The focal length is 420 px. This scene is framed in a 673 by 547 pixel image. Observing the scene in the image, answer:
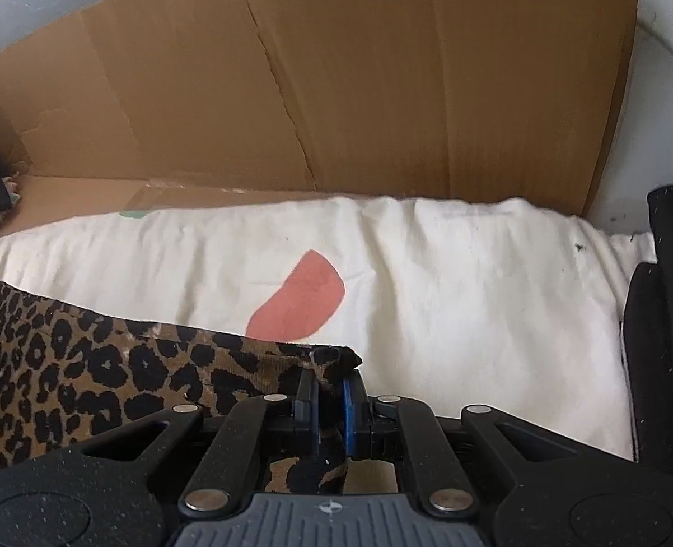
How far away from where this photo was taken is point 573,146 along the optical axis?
0.239 metres

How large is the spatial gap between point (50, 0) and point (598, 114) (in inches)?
20.40

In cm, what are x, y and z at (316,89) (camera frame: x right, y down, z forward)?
(-1.4, -13.2, 28.1)

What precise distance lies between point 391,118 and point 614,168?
171mm

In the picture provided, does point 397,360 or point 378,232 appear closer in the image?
point 397,360

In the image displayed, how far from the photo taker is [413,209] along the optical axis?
0.291 m

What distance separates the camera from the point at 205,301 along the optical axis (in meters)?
0.278

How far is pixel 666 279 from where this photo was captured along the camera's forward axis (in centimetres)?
19.9

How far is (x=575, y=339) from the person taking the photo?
20.3cm

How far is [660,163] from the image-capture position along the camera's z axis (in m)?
0.231

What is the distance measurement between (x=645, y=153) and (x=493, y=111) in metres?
0.122

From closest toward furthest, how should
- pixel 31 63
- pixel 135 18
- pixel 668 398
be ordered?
1. pixel 668 398
2. pixel 135 18
3. pixel 31 63

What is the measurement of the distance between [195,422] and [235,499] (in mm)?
30

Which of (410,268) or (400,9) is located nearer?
(400,9)

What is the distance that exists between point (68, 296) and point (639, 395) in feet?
1.345

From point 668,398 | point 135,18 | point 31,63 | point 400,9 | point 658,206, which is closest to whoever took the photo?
point 668,398

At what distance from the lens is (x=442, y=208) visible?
27.9 centimetres

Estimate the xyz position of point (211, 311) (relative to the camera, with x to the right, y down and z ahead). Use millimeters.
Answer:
(-84, 26, 272)

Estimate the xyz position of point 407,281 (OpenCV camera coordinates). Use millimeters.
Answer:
(43, 5, 252)

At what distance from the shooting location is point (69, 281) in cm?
30.9

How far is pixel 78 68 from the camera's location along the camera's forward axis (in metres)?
0.350

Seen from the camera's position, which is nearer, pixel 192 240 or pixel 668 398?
pixel 668 398

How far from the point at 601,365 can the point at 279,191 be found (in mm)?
301
